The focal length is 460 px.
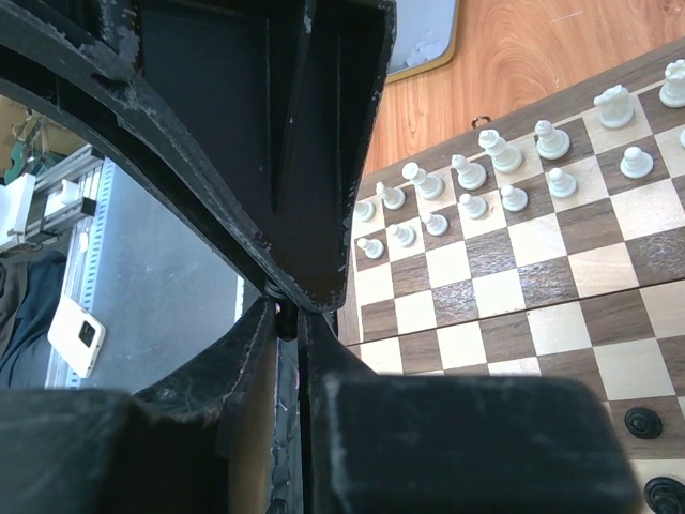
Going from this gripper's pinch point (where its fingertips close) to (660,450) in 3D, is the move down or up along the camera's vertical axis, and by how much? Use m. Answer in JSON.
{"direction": "down", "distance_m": 0.082}

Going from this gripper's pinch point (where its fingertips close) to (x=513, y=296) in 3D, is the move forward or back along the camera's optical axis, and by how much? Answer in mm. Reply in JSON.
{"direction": "forward", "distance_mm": 161}

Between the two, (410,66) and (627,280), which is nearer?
(627,280)

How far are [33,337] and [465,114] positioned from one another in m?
0.87

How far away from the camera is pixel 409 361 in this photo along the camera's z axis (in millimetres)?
339

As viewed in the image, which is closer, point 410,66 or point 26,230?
point 410,66

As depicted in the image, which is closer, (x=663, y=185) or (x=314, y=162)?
(x=314, y=162)

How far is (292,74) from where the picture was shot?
98 millimetres

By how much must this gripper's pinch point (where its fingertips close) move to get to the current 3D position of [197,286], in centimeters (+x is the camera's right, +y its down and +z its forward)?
(-15.8, 1.8, 39.5)

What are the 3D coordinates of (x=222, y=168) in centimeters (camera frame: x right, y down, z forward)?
(-2.6, -1.9, 9.8)

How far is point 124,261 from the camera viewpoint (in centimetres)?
66.0

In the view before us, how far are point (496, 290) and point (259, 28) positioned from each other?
0.26 meters

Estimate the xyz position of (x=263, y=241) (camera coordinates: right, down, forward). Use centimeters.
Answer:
(-1.9, -0.4, 10.8)

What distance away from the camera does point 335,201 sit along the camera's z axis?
0.401 ft

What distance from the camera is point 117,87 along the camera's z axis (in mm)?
77

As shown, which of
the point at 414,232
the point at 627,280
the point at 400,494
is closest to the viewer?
the point at 400,494

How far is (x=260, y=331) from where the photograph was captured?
114 millimetres

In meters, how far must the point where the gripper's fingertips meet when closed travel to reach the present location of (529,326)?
0.20

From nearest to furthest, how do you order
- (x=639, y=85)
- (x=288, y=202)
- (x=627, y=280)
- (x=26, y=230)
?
(x=288, y=202) < (x=627, y=280) < (x=639, y=85) < (x=26, y=230)

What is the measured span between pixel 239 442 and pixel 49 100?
3.38 inches

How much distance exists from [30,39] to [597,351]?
0.30 meters

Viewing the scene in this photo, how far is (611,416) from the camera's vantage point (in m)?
0.26

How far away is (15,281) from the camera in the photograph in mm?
951

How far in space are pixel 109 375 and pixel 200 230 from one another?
58.2 centimetres

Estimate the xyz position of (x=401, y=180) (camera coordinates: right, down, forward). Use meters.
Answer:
(0.048, -0.063, 0.383)

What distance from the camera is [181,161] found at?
9.1 cm

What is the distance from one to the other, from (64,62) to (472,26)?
41.1cm
